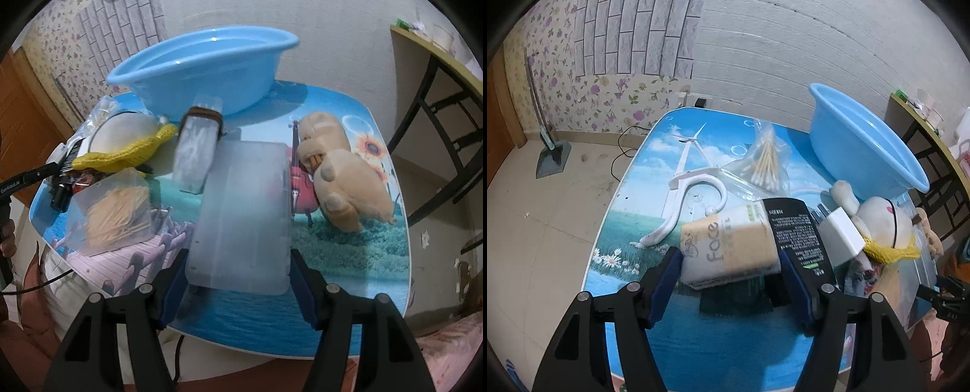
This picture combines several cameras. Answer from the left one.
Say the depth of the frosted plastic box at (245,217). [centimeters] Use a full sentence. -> The estimated depth of the frosted plastic box at (245,217) from the camera is 12 cm.
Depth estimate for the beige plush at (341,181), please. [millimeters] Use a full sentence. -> Relative to the camera, the beige plush at (341,181) sits at a depth of 107 mm.
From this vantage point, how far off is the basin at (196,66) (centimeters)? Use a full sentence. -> The z-distance from the camera to the basin at (196,66) is 12 cm.
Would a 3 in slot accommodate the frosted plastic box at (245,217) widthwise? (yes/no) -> Yes
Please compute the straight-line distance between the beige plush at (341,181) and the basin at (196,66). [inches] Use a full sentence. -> The distance from the beige plush at (341,181) to the basin at (196,66) is 6 in.
